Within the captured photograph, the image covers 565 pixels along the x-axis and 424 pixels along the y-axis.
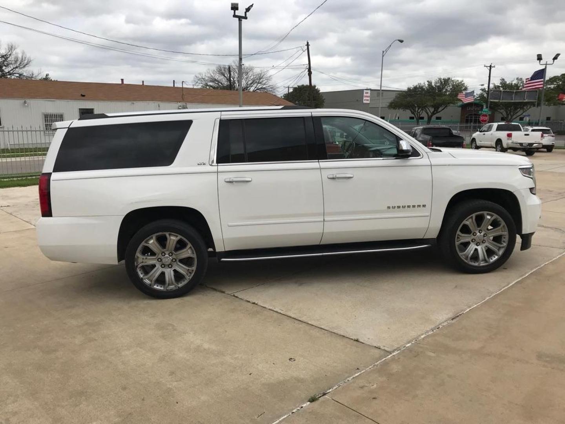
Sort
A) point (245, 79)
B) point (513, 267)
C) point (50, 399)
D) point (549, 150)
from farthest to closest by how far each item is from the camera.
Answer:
point (245, 79), point (549, 150), point (513, 267), point (50, 399)

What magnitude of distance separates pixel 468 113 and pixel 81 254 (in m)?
79.6

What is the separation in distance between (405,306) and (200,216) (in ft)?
7.21

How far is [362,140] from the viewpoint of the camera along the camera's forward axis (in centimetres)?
501

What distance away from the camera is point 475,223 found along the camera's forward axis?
16.9 ft

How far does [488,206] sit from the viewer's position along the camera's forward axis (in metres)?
5.09

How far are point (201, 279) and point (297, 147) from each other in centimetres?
168

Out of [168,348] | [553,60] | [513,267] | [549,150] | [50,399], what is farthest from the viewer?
[553,60]

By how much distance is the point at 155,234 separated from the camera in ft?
15.2

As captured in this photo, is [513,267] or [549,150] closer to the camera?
[513,267]

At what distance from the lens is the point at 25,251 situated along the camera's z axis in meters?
6.74

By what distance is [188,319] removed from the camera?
427 centimetres

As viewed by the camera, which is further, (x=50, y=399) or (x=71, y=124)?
(x=71, y=124)

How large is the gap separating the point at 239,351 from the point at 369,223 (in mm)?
2061

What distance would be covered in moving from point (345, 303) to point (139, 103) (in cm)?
3822

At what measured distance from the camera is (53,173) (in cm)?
451

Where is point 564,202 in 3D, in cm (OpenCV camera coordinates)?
(606, -20, 1005)

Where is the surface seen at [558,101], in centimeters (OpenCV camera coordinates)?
(4466, -1793, 7569)

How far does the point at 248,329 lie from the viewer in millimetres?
4004

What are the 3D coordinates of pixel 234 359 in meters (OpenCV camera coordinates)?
(-0.36, 1.11, 3.50)

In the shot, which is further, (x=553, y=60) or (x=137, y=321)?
(x=553, y=60)

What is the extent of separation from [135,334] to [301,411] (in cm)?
178

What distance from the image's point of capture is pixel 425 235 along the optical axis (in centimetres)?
514
